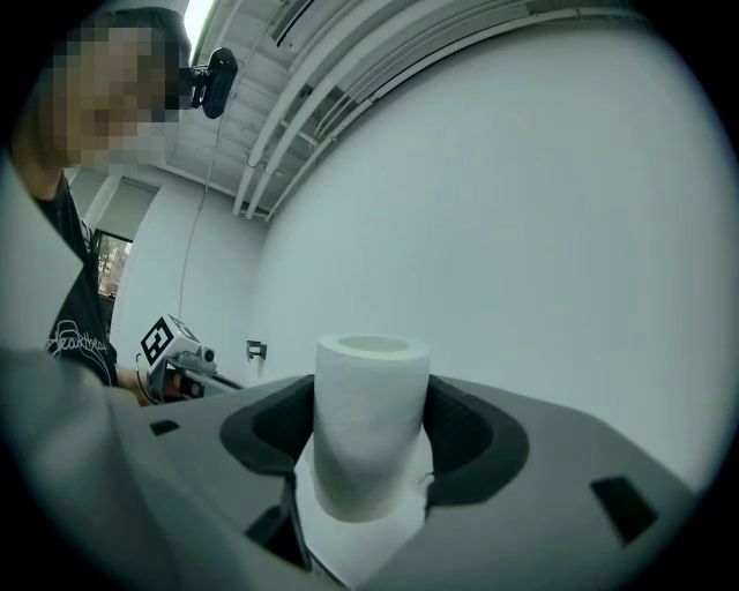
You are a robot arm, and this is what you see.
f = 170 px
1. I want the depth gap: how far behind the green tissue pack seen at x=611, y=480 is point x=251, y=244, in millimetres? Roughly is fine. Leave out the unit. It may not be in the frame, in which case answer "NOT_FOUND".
NOT_FOUND
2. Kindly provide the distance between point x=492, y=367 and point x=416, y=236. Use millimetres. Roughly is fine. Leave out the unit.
313
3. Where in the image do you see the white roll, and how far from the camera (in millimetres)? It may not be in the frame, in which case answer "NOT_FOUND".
x=366, y=426, 63 millimeters
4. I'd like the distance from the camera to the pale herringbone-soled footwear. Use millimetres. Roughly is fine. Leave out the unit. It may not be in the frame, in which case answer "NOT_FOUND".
NOT_FOUND
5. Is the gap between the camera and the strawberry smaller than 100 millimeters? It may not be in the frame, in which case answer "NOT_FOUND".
NOT_FOUND
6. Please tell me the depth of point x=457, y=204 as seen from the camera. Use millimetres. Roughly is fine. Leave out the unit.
332
